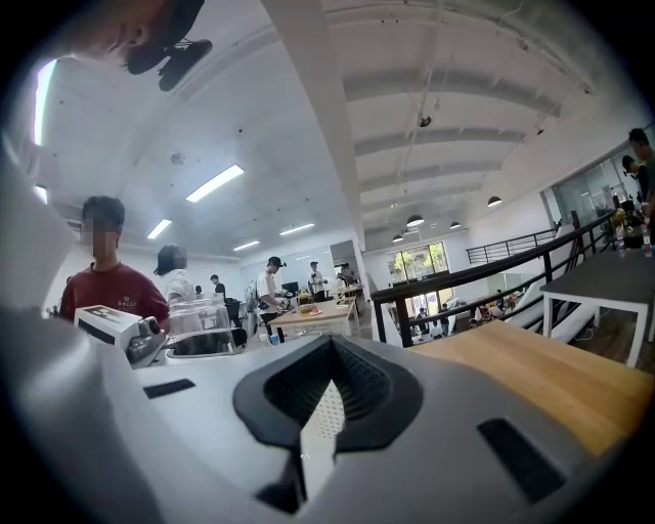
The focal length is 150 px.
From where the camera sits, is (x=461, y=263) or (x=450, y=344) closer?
(x=450, y=344)

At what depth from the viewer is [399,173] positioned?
3738 mm

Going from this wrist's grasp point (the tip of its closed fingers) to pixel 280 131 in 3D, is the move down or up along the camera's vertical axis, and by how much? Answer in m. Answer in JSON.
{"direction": "up", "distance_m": 2.194}

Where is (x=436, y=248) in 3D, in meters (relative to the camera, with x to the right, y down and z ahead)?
(4.278, -0.517, 5.622)

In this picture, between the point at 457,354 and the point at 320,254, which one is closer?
the point at 457,354

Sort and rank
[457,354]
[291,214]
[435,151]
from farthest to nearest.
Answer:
1. [291,214]
2. [435,151]
3. [457,354]

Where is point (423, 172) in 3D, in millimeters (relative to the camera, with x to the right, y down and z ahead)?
(2645, -2553, 3746)

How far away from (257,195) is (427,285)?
4.20 m

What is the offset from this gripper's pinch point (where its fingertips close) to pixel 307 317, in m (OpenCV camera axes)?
(-0.261, 0.586, 1.565)

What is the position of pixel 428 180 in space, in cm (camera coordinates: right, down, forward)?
(298.2, -247.4, 402.2)

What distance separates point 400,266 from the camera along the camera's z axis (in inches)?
232.48

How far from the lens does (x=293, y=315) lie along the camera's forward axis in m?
1.87

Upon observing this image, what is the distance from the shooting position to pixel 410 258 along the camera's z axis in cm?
582.8

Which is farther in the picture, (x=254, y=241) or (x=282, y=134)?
(x=254, y=241)

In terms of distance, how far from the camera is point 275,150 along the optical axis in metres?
2.45

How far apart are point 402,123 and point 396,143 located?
1.657ft

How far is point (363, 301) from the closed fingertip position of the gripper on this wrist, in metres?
5.22

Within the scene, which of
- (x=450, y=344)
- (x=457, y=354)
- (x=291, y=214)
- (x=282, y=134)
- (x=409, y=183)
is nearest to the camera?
(x=457, y=354)

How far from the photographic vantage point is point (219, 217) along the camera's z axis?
13.305ft

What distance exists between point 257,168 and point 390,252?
17.377ft

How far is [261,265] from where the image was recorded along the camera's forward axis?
5.43m

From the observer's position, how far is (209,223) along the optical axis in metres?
4.14

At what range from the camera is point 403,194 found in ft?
15.65

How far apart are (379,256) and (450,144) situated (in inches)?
174.76

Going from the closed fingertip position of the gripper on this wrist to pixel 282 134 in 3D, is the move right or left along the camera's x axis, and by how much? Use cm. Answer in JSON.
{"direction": "left", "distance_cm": 81.1}

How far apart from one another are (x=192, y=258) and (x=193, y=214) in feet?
5.29

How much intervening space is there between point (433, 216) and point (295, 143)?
5.83m
